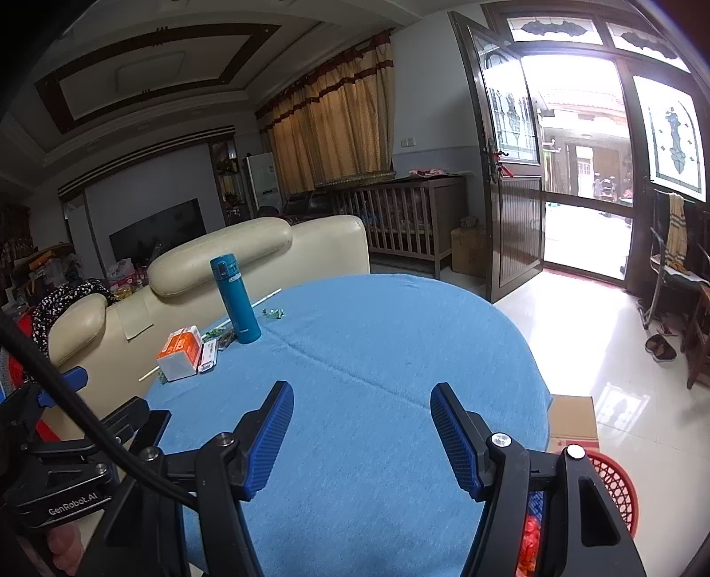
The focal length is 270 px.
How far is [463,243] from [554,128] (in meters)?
1.518

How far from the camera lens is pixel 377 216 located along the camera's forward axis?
7.956 ft

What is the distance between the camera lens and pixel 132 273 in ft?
6.831

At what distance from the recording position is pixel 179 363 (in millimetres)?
524

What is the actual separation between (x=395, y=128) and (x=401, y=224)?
1.277m

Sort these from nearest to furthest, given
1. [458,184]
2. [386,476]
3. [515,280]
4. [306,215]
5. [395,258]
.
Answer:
1. [386,476]
2. [515,280]
3. [458,184]
4. [395,258]
5. [306,215]

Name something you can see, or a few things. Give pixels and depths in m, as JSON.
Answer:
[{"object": "cardboard box", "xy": [573, 422], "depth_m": 0.440}]

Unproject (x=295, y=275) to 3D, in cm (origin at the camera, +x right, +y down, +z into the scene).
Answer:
(-23.4, -13.6, 98.0)

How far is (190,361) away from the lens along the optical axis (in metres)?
0.534

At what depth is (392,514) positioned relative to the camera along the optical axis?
248 mm

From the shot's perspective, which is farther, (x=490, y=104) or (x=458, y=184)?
(x=458, y=184)

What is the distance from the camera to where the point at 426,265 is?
2.318m

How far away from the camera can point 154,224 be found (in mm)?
3171

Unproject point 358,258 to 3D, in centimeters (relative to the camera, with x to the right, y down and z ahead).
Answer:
(-0.5, -23.5, 116.7)

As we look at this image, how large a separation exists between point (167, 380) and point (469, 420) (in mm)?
683

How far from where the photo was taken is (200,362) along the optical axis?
0.571 metres

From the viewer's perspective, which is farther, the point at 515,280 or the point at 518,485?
the point at 515,280

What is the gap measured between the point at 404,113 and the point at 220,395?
301.1 centimetres
